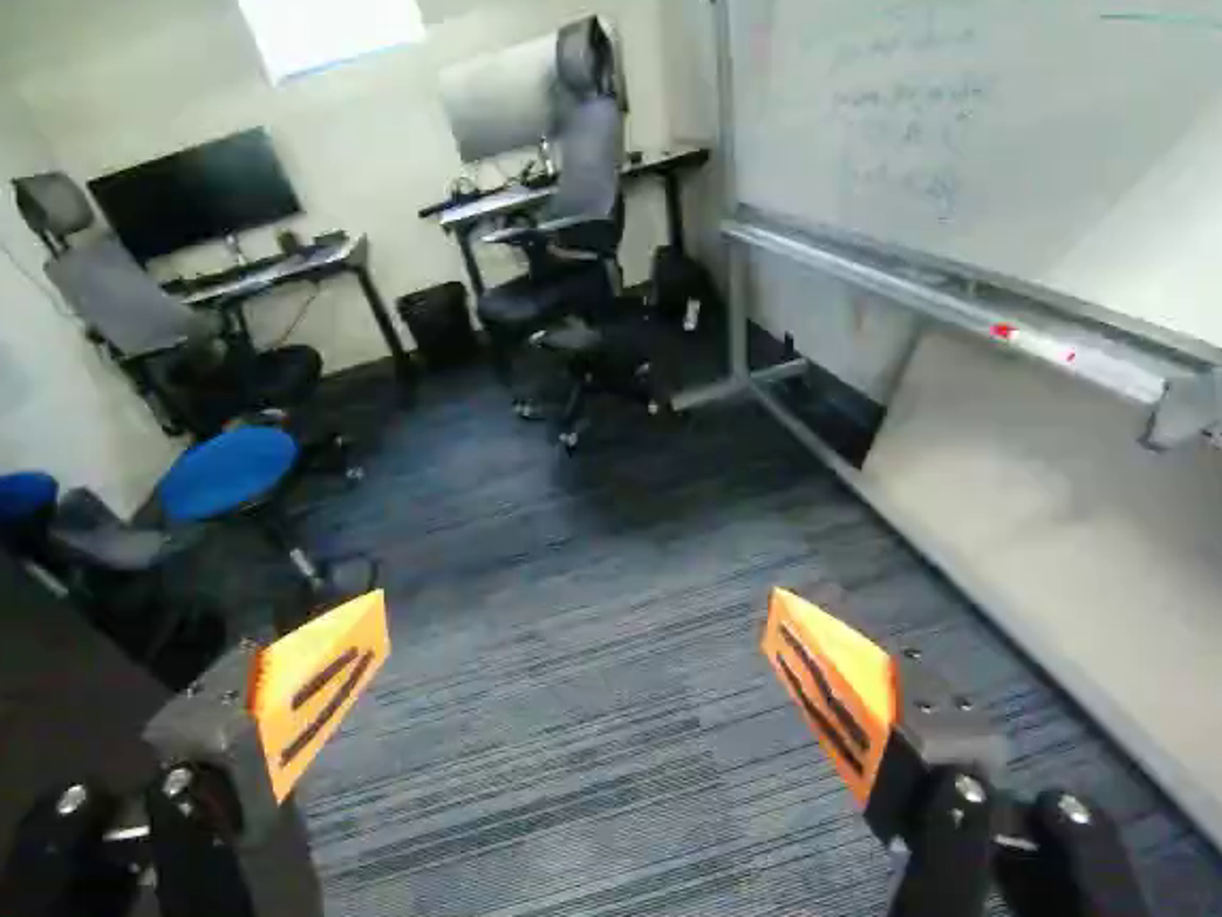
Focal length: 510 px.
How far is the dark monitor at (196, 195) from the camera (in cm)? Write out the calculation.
Actual size: about 81.7 cm
Edge pixels: (109, 222), (283, 170)
Apparent size = sqrt((283 - 109)^2 + (222 - 170)^2) = 182 px
Depth = focal length * actual size / apparent size = 510 * 81.7 / 182 = 228.9 cm
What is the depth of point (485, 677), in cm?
127.8
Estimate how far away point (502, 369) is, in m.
2.716
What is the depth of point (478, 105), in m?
2.273
